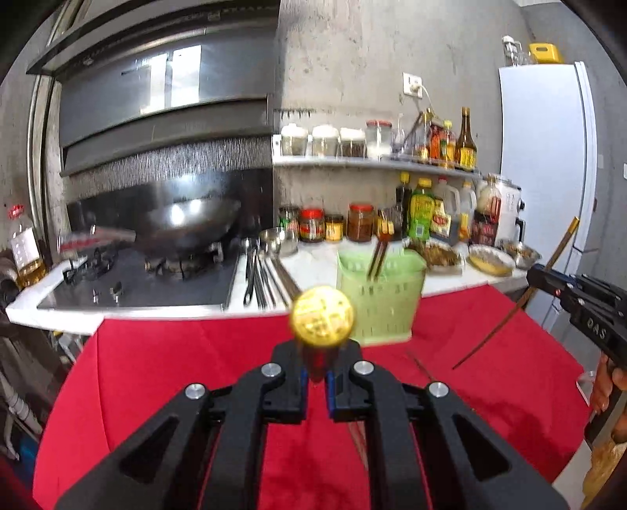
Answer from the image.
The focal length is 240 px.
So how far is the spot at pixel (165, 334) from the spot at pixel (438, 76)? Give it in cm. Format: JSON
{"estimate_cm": 123.5}
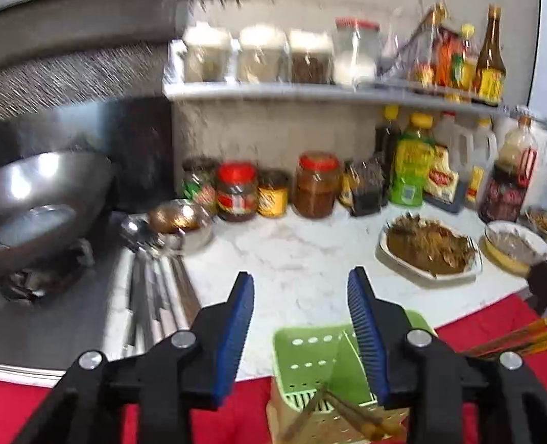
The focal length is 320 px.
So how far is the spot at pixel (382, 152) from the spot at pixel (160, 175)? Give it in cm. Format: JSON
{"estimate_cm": 50.1}
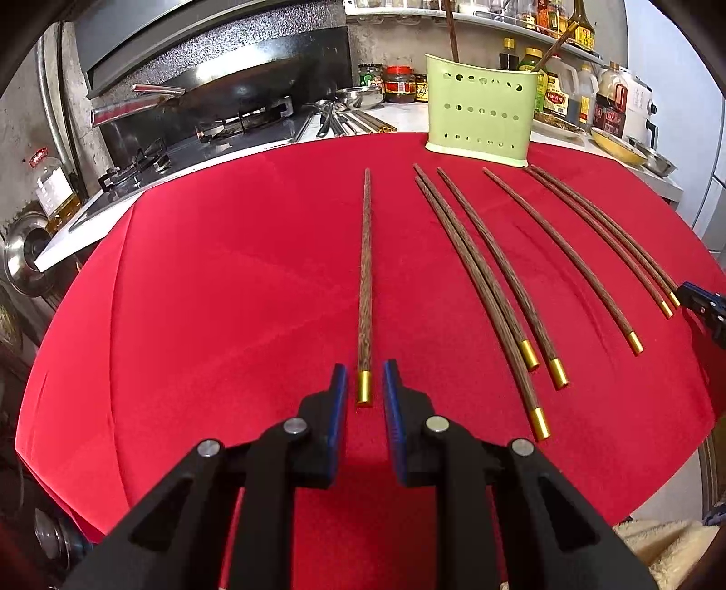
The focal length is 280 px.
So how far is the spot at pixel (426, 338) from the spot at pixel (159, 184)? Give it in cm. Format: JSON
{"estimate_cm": 54.0}
